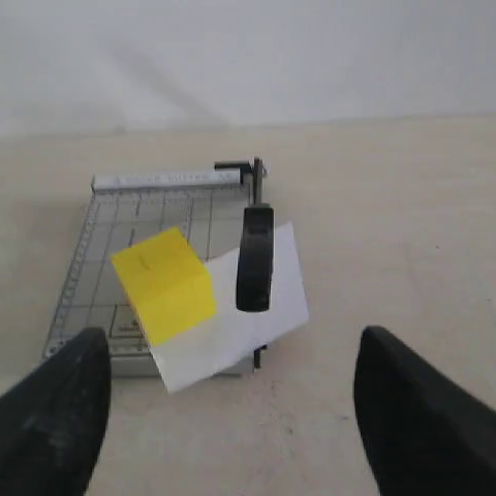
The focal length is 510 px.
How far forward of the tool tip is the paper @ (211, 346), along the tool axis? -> 256mm
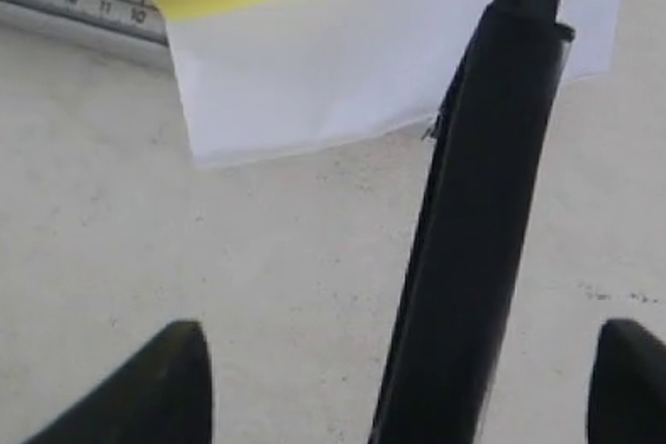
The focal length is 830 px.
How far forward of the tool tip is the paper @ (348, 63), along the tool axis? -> 149mm
